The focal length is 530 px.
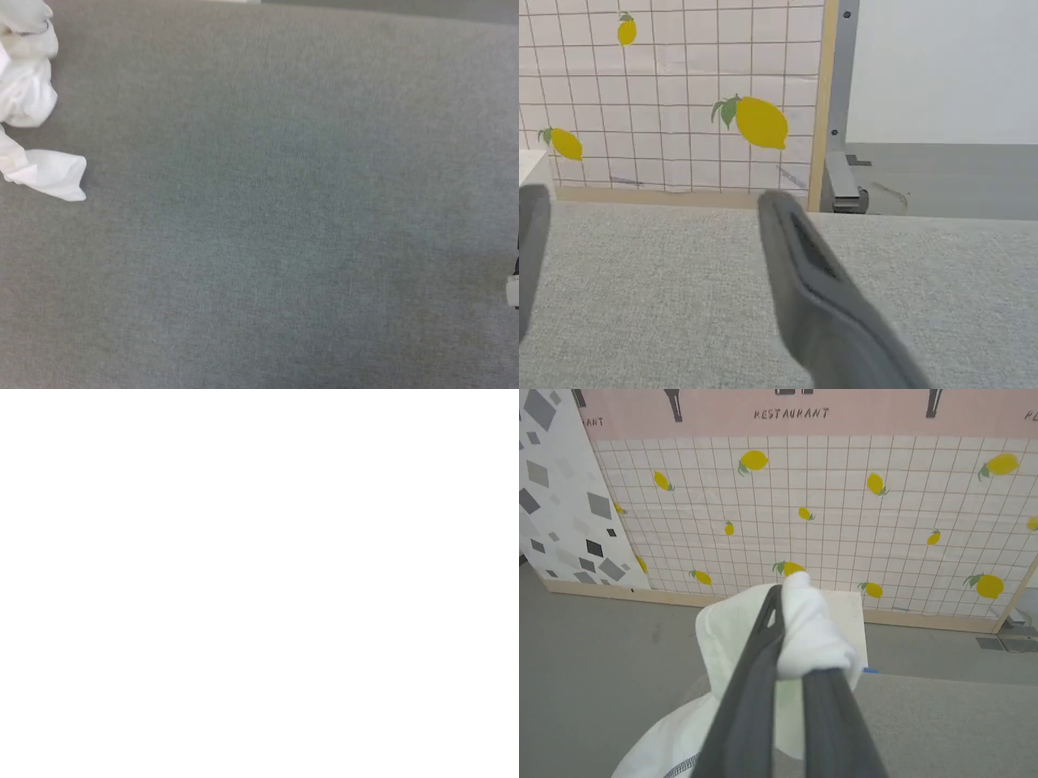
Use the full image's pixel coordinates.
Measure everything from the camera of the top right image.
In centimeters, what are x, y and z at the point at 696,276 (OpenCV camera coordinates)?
(-4.5, 4.6, 29.8)

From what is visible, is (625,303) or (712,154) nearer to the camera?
(625,303)

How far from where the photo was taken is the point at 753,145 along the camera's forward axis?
863 mm

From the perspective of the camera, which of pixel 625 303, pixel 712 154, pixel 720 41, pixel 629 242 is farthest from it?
pixel 712 154

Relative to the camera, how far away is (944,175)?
3.548 ft

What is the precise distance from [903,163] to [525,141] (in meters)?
0.687

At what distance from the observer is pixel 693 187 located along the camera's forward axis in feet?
2.973

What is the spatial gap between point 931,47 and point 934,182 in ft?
0.838

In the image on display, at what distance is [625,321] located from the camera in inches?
10.33

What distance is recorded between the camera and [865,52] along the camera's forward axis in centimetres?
96.5

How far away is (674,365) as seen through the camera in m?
0.242

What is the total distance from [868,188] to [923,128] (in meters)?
0.143

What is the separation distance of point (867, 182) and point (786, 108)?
30.5cm

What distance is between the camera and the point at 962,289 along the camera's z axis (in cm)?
31.2

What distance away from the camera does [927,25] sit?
37.10 inches

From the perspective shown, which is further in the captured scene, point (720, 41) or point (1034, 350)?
point (720, 41)

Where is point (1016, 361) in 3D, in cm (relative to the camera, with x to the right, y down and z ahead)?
(10.0, 7.2, 27.0)

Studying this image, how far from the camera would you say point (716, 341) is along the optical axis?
0.847 ft

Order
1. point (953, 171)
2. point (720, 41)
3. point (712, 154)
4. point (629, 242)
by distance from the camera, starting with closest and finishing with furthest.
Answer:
point (629, 242)
point (720, 41)
point (712, 154)
point (953, 171)

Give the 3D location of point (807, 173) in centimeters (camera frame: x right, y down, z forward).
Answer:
(4.3, -3.4, 89.2)

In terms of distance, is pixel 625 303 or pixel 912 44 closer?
pixel 625 303

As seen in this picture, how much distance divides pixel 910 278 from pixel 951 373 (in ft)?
0.215

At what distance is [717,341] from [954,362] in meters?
0.103
